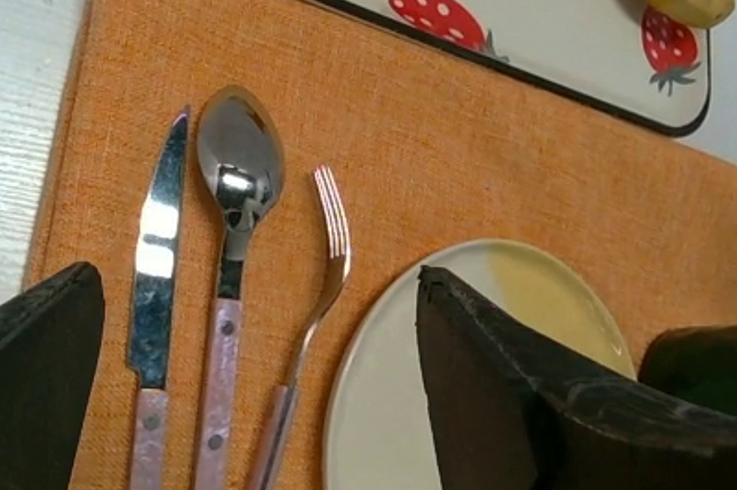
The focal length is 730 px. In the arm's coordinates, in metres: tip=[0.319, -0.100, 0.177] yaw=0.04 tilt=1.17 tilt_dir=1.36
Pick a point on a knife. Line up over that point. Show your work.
Knife: at (155, 268)
Where the gripper would land: (73, 318)
Gap right in the picture ≈ 0.031 m
Gap up in the picture ≈ 0.021 m
Picture right, in the arm's axes = (cos(yaw), sin(yaw)) = (cos(0.04), sin(0.04)) = (0.999, 0.040)
Picture up, in the arm's axes = (-sin(yaw), cos(yaw)) = (-0.040, 0.999)
Move = gap right · picture right + gap up · picture up = 0.031 · (0.999, 0.040) + 0.021 · (-0.040, 0.999) = (0.030, 0.022) m
New position = tip + move = (0.319, -0.100) + (0.030, 0.022) = (0.349, -0.078) m
Distance to move = √(0.030² + 0.022²) = 0.037 m
Lined up to begin with (within 0.02 m)? 0.037 ≥ 0.02, so no
